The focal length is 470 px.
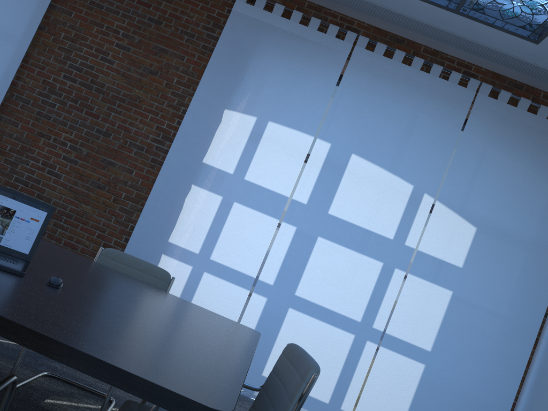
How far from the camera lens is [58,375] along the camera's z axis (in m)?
3.13

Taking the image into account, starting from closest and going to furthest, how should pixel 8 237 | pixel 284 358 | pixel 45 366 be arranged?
pixel 8 237, pixel 284 358, pixel 45 366

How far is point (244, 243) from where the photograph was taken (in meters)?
4.71

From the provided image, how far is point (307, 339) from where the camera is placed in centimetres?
460

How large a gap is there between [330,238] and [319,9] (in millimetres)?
2467

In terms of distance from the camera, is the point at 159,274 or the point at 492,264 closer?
the point at 159,274

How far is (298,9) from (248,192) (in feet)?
6.77

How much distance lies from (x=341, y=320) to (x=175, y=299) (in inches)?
85.3

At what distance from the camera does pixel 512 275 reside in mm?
4630

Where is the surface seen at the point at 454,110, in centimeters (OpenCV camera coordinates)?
(183, -116, 481)

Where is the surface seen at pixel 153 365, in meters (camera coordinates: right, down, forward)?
(-0.36, 0.42, 1.42)

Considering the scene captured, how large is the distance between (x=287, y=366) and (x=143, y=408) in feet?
2.23

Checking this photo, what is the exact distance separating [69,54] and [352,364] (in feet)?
14.2

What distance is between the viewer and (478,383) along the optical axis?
14.9 feet

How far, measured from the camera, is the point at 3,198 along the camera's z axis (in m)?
2.05

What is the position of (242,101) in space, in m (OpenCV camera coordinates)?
(-0.32, -1.26, 4.86)

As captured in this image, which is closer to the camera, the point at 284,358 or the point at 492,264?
the point at 284,358

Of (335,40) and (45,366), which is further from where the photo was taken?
(335,40)

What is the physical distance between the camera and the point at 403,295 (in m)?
4.63

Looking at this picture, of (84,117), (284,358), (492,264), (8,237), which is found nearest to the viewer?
(8,237)

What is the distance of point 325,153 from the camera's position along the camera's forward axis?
4.79m

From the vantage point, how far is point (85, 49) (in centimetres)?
503

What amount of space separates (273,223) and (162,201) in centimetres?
114
